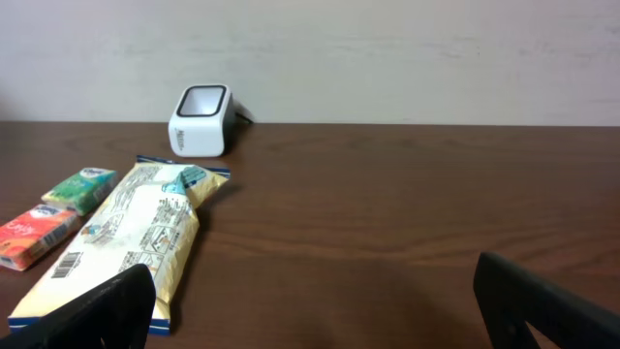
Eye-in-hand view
the green packet at (x=82, y=190) horizontal offset from tool tip (cm; count right as positive) = -28.1
fingertip approach distance the green packet at (x=82, y=190) (cm) = 27.0
